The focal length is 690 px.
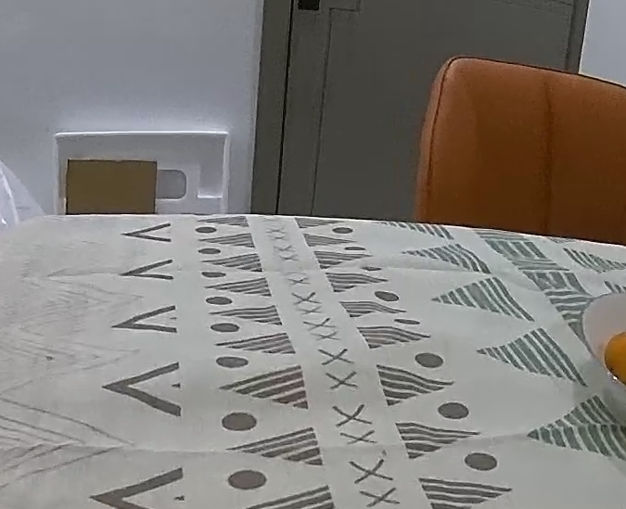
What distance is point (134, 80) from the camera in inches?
67.97

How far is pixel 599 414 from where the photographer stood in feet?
1.29

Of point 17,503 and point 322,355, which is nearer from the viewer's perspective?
point 17,503

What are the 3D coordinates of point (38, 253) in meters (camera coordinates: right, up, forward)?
(-0.229, 0.006, 0.548)

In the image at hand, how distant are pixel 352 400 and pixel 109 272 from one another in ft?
0.77

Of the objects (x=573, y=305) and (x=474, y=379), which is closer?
(x=474, y=379)

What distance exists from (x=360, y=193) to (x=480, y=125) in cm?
102.0

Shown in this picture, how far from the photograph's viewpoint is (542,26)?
1.79 m

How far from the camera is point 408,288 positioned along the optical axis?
0.53 meters

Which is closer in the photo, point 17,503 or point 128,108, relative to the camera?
point 17,503

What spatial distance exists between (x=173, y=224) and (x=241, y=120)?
1229 mm

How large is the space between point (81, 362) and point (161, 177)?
145.5 centimetres

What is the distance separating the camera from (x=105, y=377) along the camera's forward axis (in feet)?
1.23

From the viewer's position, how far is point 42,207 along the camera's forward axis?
1.80 m

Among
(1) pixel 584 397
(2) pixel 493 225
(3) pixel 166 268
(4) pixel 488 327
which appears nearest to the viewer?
(1) pixel 584 397

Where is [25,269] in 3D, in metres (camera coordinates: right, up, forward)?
(-0.227, -0.006, 0.515)

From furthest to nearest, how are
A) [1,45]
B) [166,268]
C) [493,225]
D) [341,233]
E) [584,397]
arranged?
[1,45] > [493,225] > [341,233] > [166,268] > [584,397]

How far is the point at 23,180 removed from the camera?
1.77 m

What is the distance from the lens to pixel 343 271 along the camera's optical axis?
547mm

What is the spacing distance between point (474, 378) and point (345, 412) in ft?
0.30

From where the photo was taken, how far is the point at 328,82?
179.3 cm

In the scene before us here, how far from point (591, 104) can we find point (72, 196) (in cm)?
130.9

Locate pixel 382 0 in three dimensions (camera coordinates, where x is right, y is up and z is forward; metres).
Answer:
(0.185, 0.672, 1.725)
